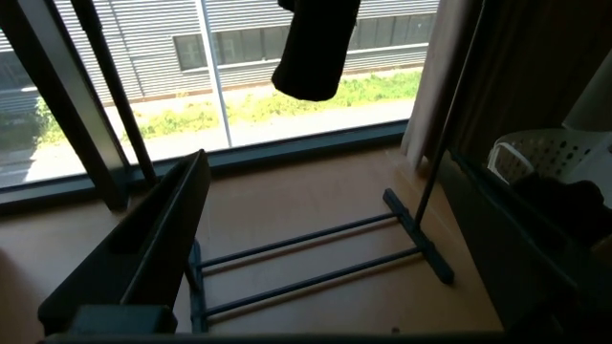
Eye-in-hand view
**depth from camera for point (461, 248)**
1.091 m

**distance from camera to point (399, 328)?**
0.868 m

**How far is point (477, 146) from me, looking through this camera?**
1.283 m

